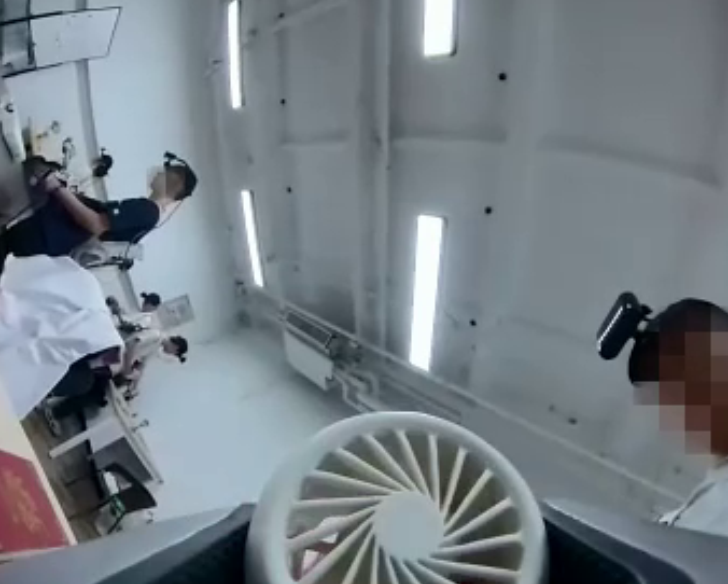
1. Is the handheld fan at column 393, row 544 nearer to the point the photo was taken from than point column 449, row 371? True or false?
True
2. Which is closer to the camera if you compare point column 548, row 251 and point column 225, row 255?
Point column 548, row 251
3. Which is farther away in this picture, point column 274, row 326 or point column 580, row 365?
Point column 274, row 326
4. So how far away from us is point column 317, row 393 in this picture in m?
Approx. 4.19 m
5. Depth of point column 216, row 173 from the viewer in m?
Approx. 4.75 m
